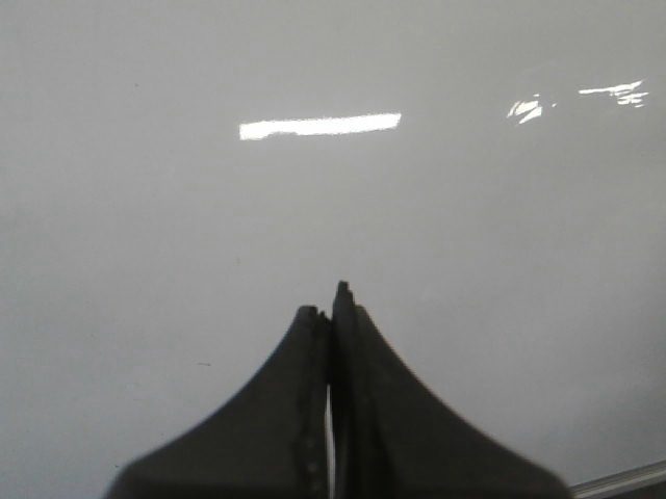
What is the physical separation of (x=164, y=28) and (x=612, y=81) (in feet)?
1.047

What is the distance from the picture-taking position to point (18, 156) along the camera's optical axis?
30.3cm

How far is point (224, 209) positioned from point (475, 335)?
20.7 centimetres

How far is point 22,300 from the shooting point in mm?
311

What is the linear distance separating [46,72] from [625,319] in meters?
0.449

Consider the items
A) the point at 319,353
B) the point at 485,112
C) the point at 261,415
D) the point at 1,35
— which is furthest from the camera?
the point at 485,112

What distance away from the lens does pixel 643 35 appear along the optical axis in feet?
1.267

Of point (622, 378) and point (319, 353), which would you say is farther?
point (622, 378)

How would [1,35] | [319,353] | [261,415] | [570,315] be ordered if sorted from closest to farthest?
1. [261,415]
2. [319,353]
3. [1,35]
4. [570,315]

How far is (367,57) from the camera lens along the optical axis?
343 mm

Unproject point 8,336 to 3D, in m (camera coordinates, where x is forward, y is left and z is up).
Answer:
(0.311, 0.196, -0.066)

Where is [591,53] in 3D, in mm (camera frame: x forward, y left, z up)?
(378, -189, 127)

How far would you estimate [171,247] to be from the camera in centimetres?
32.8

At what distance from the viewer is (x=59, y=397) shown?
0.321m

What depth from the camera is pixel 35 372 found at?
31.6 cm

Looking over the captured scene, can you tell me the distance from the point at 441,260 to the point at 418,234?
0.027 m

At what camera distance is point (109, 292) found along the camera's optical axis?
0.322 m

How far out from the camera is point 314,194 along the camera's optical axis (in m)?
0.346

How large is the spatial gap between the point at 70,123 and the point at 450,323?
11.30 inches

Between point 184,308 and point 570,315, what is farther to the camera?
point 570,315

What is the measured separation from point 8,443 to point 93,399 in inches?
2.16

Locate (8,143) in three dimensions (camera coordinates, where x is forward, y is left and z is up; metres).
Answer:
(0.301, 0.190, 0.048)

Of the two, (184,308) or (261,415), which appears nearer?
(261,415)
